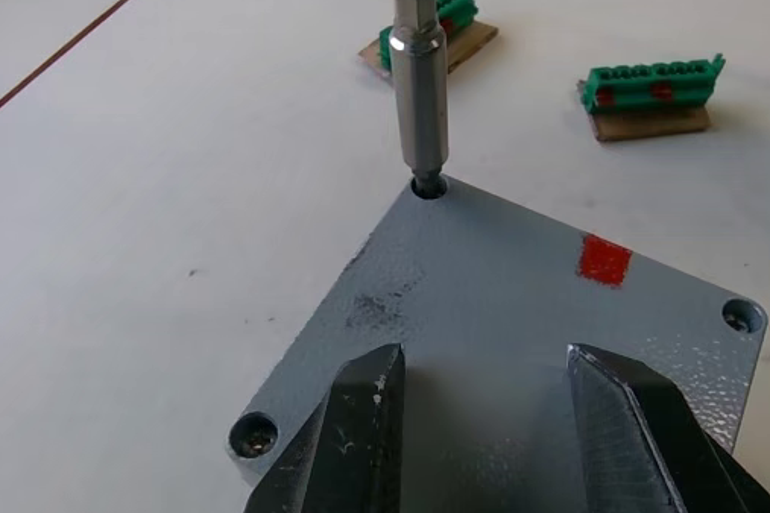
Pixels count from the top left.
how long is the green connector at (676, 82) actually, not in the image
Maybe 4.6 centimeters.
